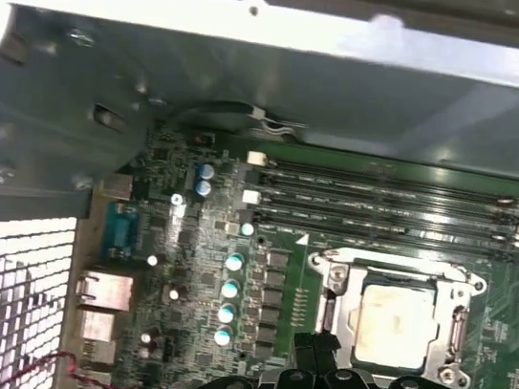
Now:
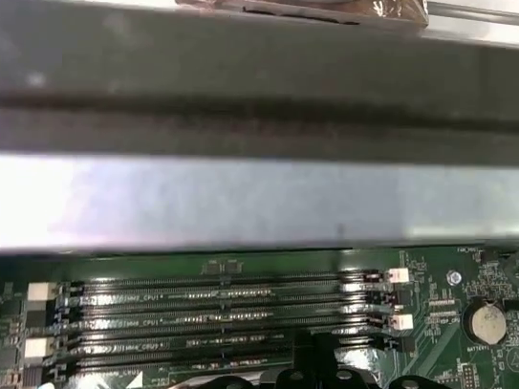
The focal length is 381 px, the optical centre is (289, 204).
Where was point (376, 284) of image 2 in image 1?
[505, 208]
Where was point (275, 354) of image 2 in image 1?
[410, 244]
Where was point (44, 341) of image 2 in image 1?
[256, 193]
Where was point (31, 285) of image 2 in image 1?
[250, 152]
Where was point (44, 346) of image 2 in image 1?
[256, 197]
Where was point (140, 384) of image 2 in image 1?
[305, 242]
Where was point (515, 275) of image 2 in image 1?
out of view
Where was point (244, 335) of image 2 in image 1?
[387, 225]
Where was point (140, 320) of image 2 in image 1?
[312, 196]
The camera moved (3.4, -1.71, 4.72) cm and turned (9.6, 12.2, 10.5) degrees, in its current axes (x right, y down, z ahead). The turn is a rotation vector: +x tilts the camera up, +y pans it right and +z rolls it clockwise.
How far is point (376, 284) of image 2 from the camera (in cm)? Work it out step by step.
In image 1: (505, 208)
Lens distortion: small
With the camera's turn undone = (505, 208) rotated by (-9.6, -12.2, -10.5) degrees = (412, 240)
Shift in y = 240 − 284 = -44 px
Pixels from centre = 240 − 204 = 36 px
Depth = (focal length × move down − pixels from centre × move ahead) ÷ shift = (381 × (-1.71) − 36 × 4.72) ÷ (-44) = (-651.51 − 169.92) ÷ (-44) = -821.43 ÷ (-44) = 18.7 cm
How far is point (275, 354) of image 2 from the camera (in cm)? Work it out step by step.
In image 1: (410, 244)
Lens distortion: small
With the camera's turn undone = (410, 244) rotated by (-9.6, -12.2, -10.5) degrees = (338, 291)
Shift in x = 338 − 275 = 63 px
Pixels from centre = 338 − 289 = 49 px
Depth = (focal length × move right − pixels from centre × move ahead) ÷ shift = (381 × 3.4 − 49 × 4.72) ÷ 63 = (1295.4 − 231.28) ÷ 63 = 1064.12 ÷ 63 = 16.9 cm
